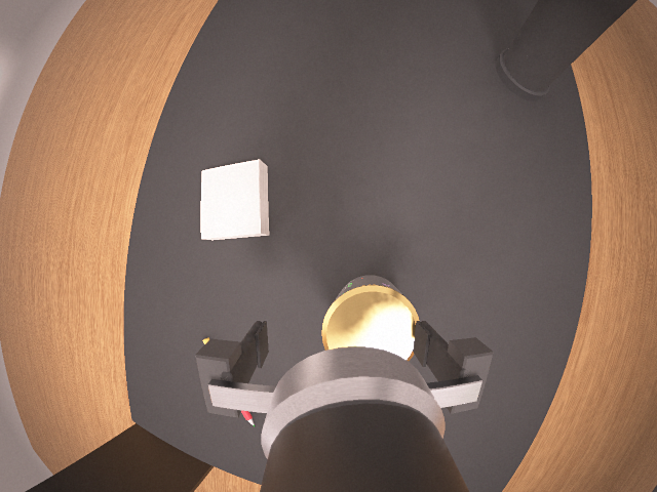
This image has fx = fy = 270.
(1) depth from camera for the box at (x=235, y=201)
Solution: 291 millimetres
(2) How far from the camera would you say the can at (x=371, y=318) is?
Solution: 186 millimetres
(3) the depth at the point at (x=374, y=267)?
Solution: 295 millimetres
